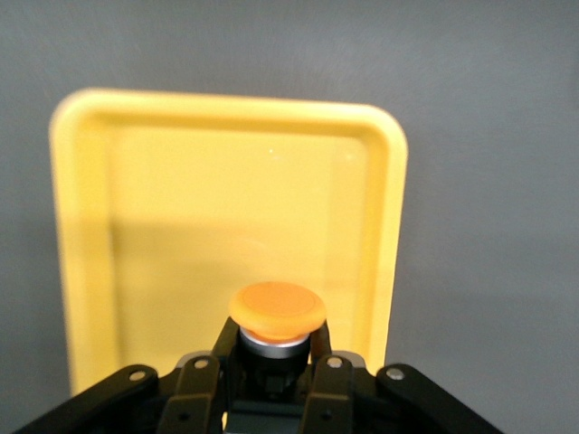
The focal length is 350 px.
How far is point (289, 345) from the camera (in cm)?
12.7
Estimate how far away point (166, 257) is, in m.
0.30
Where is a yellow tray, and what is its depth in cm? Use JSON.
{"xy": [194, 198], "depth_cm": 29.5}
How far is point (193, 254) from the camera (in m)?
0.30
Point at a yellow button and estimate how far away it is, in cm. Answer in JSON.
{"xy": [278, 311], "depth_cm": 13.2}
